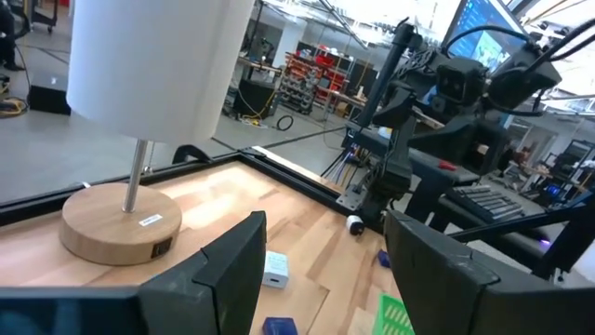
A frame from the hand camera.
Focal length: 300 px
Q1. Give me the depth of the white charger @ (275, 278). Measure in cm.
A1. The depth is 41 cm.

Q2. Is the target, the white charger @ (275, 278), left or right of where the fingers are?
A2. From what I can see, left.

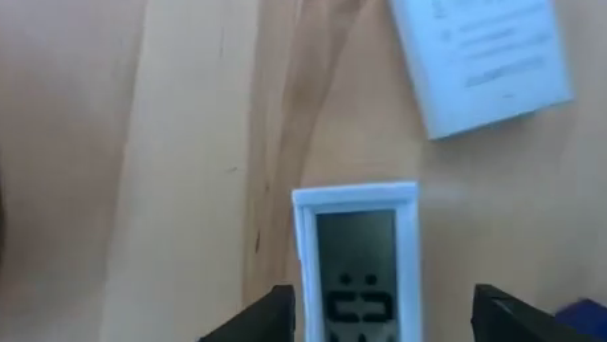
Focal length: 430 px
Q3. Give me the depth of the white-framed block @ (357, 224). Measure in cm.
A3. The depth is 12 cm.

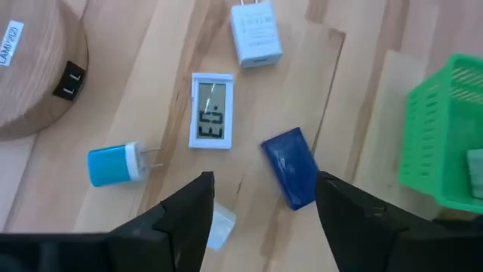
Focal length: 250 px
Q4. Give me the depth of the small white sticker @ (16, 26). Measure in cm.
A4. The depth is 17 cm.

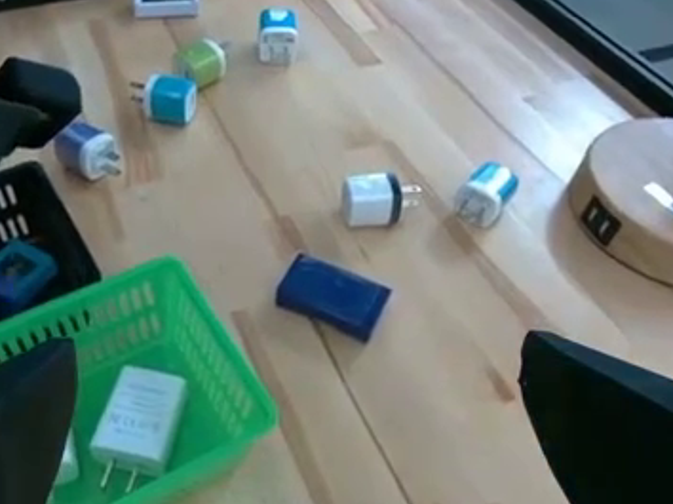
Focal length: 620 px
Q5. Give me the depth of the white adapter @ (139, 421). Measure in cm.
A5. The depth is 30 cm.

